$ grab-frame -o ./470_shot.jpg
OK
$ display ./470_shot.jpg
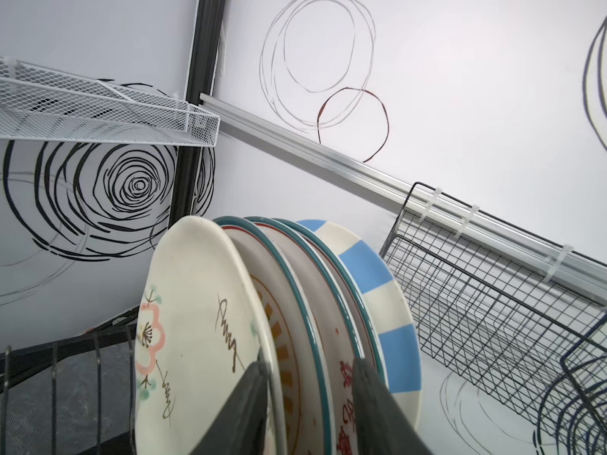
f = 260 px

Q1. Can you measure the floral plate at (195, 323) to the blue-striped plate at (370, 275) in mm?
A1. 120

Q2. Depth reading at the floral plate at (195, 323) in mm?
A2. 159

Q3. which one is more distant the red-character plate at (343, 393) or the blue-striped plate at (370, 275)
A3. blue-striped plate

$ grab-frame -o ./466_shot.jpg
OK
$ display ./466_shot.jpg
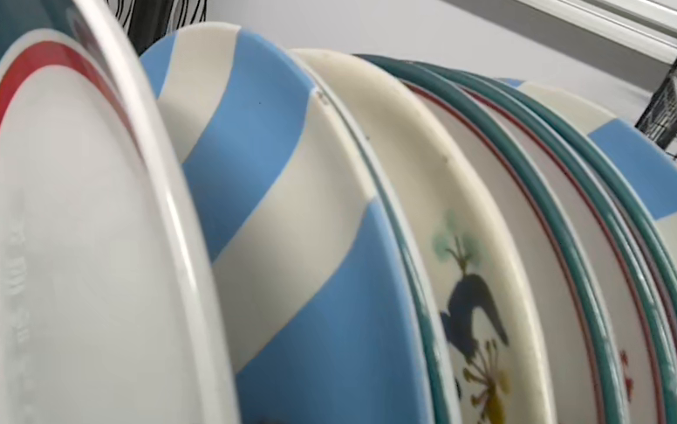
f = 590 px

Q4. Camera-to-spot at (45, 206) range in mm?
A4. 161

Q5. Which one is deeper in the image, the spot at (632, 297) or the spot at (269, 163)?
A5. spot at (632, 297)

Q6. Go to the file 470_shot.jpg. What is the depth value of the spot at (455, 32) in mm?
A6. 328

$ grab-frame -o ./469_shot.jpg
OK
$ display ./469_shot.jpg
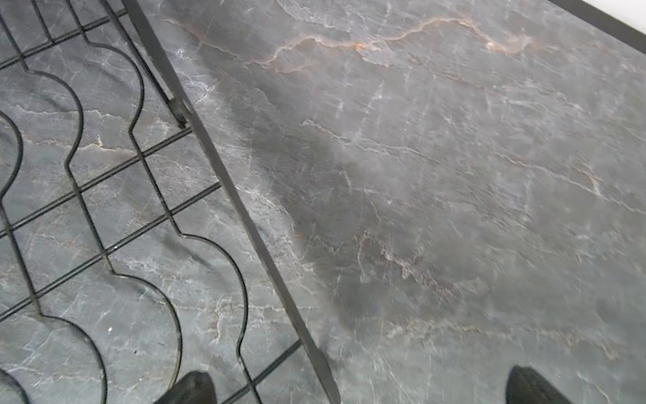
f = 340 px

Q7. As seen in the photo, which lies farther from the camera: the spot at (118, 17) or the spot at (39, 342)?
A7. spot at (118, 17)

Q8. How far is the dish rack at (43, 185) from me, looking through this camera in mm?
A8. 216

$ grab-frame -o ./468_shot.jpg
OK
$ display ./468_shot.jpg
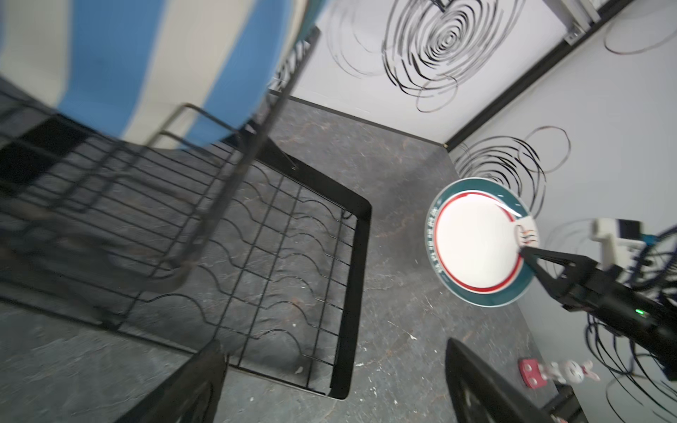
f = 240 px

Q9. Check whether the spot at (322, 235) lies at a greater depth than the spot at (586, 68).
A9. nope

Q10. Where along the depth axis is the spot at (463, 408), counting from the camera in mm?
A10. 81

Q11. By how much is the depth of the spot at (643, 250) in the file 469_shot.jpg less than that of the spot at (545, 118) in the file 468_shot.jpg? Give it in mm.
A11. 464

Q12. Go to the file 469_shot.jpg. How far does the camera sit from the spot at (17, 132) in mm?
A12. 225

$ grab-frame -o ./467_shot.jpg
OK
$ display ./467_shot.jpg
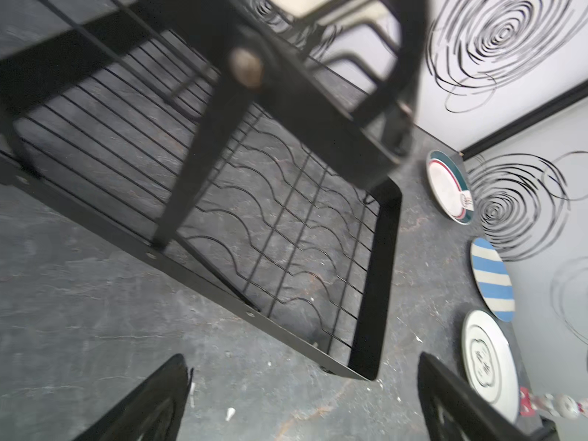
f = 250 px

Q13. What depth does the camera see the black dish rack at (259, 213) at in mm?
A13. 333

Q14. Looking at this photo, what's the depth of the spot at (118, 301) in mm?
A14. 231

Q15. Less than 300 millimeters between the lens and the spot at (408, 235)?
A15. nope

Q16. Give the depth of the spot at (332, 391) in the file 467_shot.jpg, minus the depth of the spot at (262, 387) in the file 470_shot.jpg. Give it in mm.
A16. 224

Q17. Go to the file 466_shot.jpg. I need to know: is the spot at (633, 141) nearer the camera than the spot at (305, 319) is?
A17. nope

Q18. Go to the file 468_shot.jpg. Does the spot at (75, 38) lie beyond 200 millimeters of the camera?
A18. nope

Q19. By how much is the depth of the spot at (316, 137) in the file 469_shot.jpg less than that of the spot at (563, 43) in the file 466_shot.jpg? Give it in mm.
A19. 230

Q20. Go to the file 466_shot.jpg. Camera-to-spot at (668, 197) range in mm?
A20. 215

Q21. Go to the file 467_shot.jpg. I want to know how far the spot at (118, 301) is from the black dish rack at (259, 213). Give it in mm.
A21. 171

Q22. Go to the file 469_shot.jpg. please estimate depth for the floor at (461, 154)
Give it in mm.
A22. 213

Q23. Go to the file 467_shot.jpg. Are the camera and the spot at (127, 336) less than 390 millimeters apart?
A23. yep

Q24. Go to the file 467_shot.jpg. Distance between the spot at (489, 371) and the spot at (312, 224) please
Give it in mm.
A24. 483

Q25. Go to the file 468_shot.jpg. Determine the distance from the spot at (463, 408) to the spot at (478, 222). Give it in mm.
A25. 386

